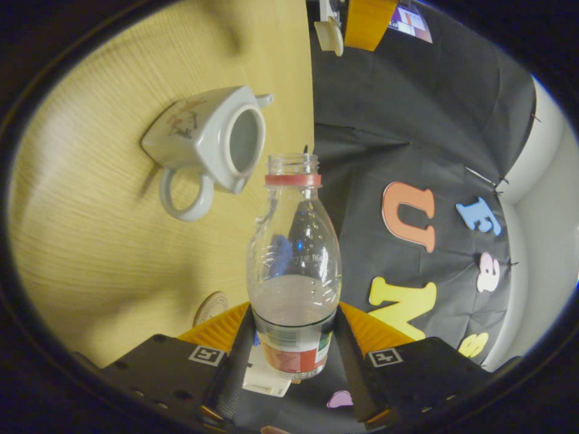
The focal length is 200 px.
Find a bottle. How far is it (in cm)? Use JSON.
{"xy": [294, 265], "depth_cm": 9.0}
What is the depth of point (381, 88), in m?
0.679
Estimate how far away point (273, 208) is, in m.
0.097
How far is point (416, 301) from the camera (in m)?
0.565
